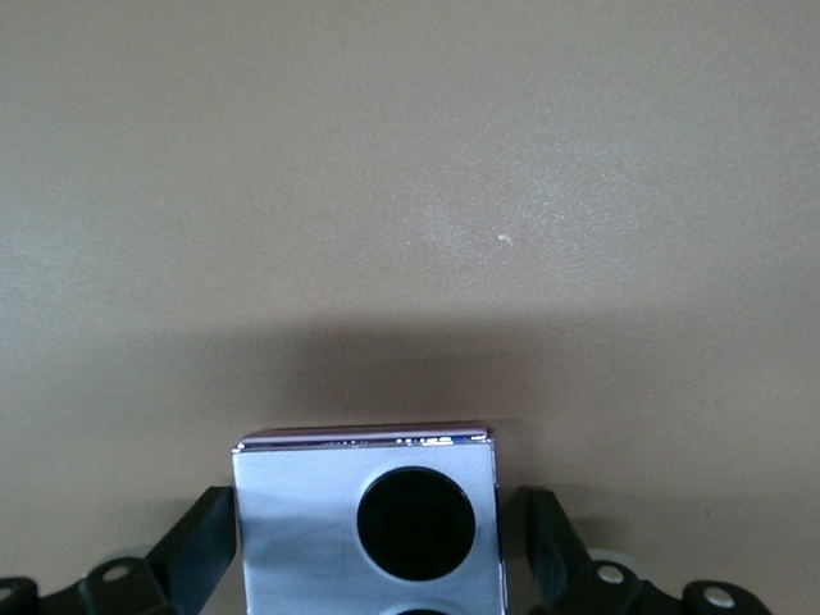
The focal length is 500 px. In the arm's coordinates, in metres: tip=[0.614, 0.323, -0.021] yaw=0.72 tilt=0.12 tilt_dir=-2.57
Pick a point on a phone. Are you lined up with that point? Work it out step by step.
Phone: at (300, 519)
Going straight down, the gripper lands at: (382, 500)
Gap right in the picture ≈ -0.018 m
Gap up in the picture ≈ 0.007 m (measured parallel to the ground, though from here the point appears below the landing spot)
Picture right, in the arm's axes = (cos(yaw), sin(yaw)) = (cos(0.72), sin(0.72)) = (0.752, 0.659)
Picture up, in the arm's axes = (-sin(yaw), cos(yaw)) = (-0.659, 0.752)
Move = gap right · picture right + gap up · picture up = -0.018 · (0.752, 0.659) + 0.007 · (-0.659, 0.752) = (-0.018, -0.007) m
Target = tip + move = (0.614, 0.323) + (-0.018, -0.007) = (0.596, 0.316) m
Distance to move = √((-0.018)² + (-0.007)²) = 0.019 m
Lined up (within 0.02 m)? 0.019 < 0.02, so yes
